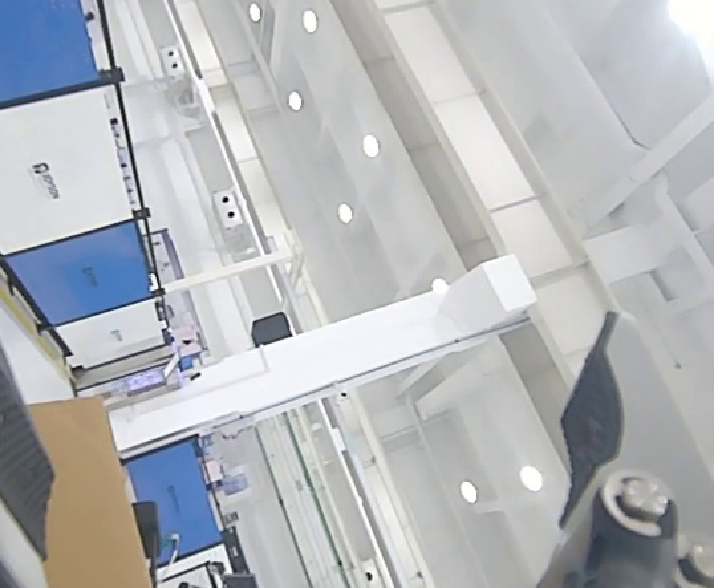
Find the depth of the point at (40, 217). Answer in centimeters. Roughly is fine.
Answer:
377 cm
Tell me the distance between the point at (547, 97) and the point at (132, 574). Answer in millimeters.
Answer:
5461 mm
